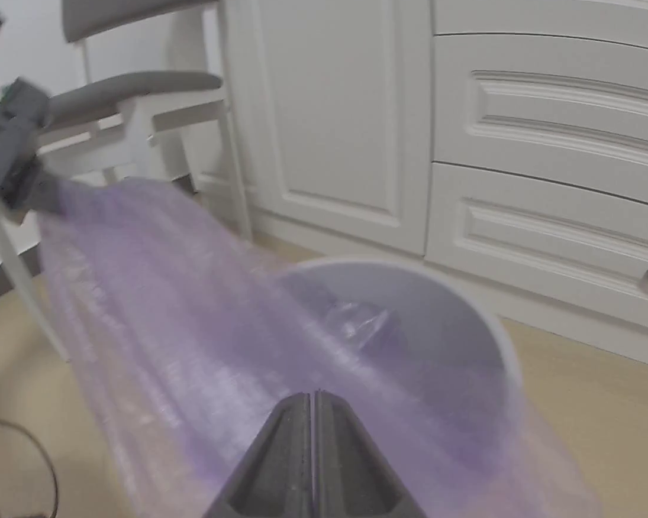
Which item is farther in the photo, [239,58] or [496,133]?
[239,58]

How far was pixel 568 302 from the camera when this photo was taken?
40.3 centimetres

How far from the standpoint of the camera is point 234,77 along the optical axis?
0.603 m

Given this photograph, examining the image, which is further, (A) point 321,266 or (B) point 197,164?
(B) point 197,164

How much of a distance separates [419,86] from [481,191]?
178 mm

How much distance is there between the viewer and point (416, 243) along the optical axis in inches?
21.33

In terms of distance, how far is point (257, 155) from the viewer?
69.1cm

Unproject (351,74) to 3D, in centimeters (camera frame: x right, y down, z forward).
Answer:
(4.7, -29.9, 44.7)

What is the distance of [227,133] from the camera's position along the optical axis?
0.620 metres

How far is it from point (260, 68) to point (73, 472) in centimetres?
78.4

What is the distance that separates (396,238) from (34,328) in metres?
0.886

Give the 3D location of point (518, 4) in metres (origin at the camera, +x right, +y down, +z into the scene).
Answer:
(0.238, -0.297, 0.259)

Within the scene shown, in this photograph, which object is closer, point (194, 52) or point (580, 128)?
point (580, 128)

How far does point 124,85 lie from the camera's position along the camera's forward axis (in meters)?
0.244

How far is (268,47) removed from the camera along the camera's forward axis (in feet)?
1.676

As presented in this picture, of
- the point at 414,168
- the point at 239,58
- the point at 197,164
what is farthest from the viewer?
the point at 197,164

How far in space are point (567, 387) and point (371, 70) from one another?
570mm

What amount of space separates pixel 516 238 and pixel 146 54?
1091 millimetres

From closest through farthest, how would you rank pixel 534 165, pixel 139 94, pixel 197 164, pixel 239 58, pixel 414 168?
pixel 139 94
pixel 534 165
pixel 414 168
pixel 239 58
pixel 197 164

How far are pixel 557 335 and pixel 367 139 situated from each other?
472 mm

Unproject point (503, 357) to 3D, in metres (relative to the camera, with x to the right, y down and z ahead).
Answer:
(0.123, 0.068, 0.190)

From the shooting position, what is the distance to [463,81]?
0.354 m

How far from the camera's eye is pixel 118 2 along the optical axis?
42.8cm
